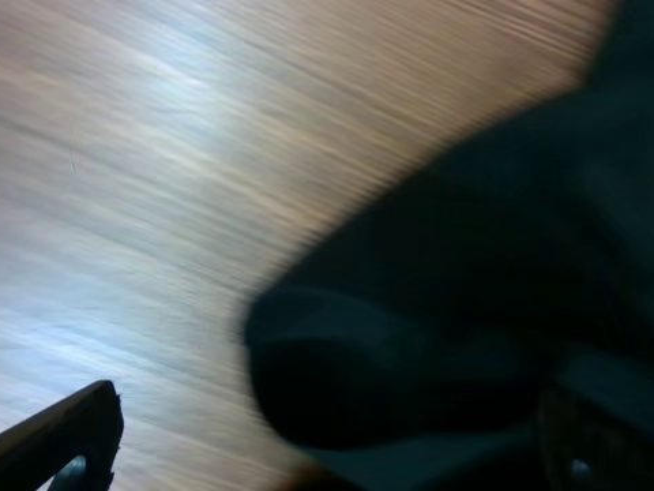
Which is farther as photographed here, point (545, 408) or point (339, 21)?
point (339, 21)

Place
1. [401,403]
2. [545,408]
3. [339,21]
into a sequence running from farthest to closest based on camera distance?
[401,403] → [339,21] → [545,408]

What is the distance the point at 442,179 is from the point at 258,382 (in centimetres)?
10.8

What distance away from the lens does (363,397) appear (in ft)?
0.587

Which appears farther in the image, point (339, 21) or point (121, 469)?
point (121, 469)

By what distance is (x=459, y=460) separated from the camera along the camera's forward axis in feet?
0.595

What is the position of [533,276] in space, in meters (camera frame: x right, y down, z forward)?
(0.081, 0.012, 0.172)

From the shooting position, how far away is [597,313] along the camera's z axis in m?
0.174

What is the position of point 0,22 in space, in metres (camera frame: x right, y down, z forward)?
(-0.116, -0.079, 0.157)

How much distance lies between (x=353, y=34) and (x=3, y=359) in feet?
0.616

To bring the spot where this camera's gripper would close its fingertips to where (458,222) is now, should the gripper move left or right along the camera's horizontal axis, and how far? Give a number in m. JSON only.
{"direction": "right", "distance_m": 0.050}

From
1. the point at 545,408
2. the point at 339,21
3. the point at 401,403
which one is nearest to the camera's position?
the point at 545,408

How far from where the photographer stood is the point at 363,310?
0.174m

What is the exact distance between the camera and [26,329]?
0.177 metres

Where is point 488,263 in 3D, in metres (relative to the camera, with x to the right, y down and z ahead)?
(0.063, 0.007, 0.171)

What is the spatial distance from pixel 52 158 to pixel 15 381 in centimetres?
9.3

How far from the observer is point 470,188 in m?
0.167

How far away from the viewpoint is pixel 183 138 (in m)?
0.164

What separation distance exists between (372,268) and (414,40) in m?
0.085

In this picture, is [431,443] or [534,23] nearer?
[534,23]

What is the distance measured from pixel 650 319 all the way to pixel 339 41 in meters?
0.163

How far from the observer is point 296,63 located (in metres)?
0.159

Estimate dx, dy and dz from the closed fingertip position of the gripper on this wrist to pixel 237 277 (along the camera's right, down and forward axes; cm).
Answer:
(-3.5, -2.1, 7.8)

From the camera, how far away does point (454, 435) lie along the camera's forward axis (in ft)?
0.592

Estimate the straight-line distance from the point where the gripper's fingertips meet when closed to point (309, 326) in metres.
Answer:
0.081

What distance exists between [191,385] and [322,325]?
0.060m

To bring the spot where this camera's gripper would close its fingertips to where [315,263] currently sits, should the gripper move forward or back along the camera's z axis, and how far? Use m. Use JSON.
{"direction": "forward", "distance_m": 0.077}
